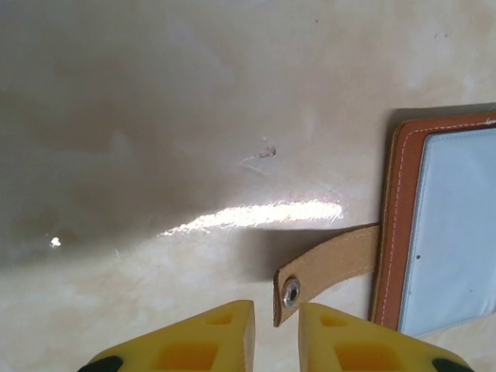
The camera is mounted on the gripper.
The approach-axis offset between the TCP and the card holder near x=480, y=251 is 0.064 m.
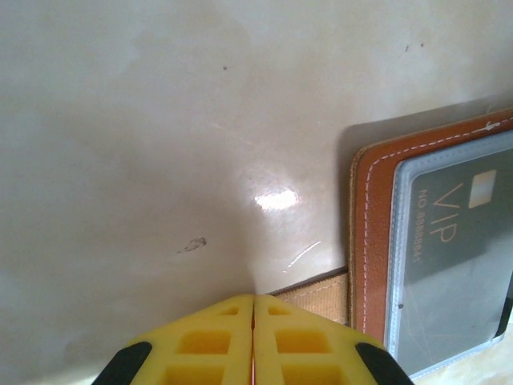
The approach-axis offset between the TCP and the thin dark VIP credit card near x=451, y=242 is 0.013 m.
